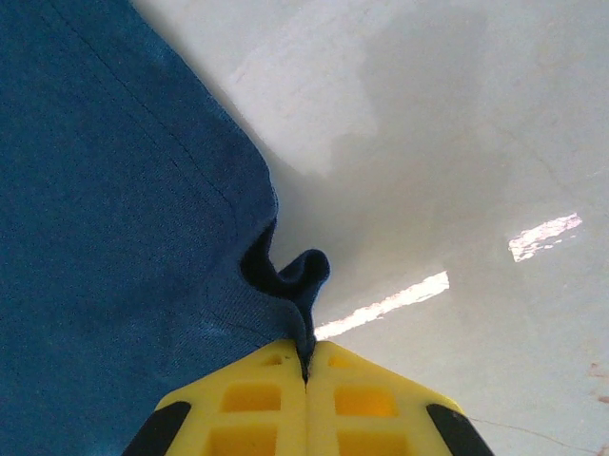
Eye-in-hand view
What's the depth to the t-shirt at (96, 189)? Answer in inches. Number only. 5.0
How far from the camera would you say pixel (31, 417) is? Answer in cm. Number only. 18.5
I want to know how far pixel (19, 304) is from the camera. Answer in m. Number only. 0.158
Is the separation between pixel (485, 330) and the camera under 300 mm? Yep.
